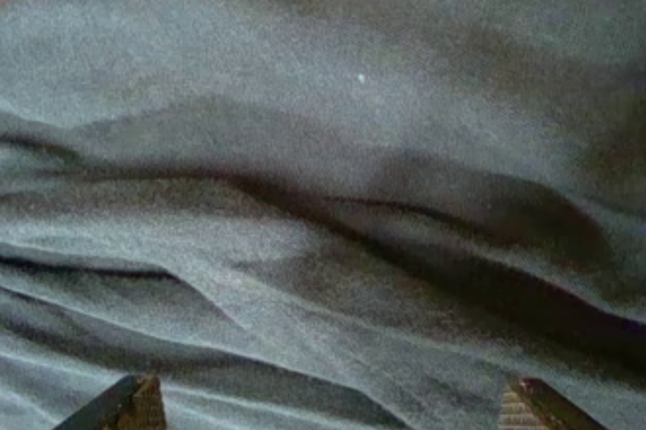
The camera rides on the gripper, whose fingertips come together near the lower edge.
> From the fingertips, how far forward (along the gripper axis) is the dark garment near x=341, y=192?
1.9 in
